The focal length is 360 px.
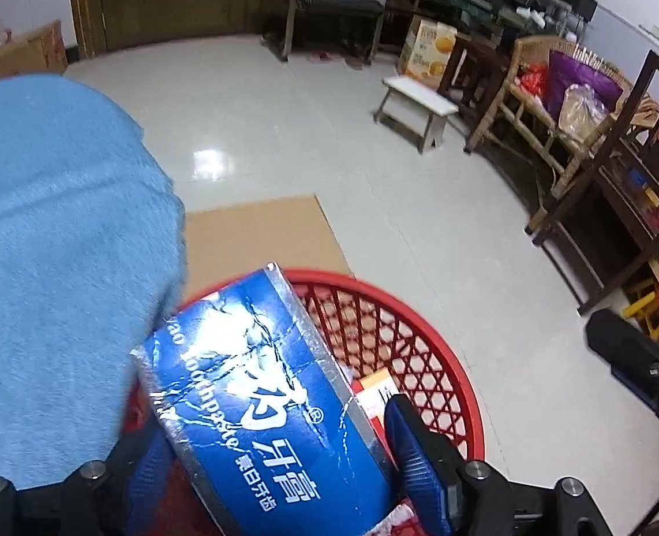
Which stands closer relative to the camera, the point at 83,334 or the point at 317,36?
the point at 83,334

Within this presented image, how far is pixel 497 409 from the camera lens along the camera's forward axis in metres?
0.835

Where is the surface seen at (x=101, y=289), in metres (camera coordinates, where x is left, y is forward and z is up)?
(0.121, 0.162, -0.009)

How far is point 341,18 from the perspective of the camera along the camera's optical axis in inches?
81.85

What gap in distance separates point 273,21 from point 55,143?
2476 millimetres

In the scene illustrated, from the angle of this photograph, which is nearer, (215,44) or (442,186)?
(442,186)

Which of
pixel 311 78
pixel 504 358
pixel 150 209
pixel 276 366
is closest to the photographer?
pixel 276 366

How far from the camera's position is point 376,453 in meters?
0.087

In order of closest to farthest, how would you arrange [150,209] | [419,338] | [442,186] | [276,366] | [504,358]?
[276,366] → [150,209] → [419,338] → [504,358] → [442,186]

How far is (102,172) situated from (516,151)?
1.733 meters

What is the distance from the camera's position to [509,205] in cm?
138.9

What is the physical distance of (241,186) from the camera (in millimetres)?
1113

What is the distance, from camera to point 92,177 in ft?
0.684

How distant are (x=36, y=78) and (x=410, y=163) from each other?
4.252 feet

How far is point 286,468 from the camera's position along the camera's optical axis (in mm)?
80

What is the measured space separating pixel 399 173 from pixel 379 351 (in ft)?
3.763

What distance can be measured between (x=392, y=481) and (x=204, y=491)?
5.1cm

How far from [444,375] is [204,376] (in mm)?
203

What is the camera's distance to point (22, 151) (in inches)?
8.54

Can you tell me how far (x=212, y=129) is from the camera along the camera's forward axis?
1.283 metres

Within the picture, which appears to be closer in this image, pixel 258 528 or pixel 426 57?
pixel 258 528

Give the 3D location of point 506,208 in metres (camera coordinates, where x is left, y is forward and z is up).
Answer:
(-0.758, 1.369, 0.266)

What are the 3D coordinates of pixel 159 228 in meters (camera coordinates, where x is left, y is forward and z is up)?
(0.106, 0.206, 0.027)
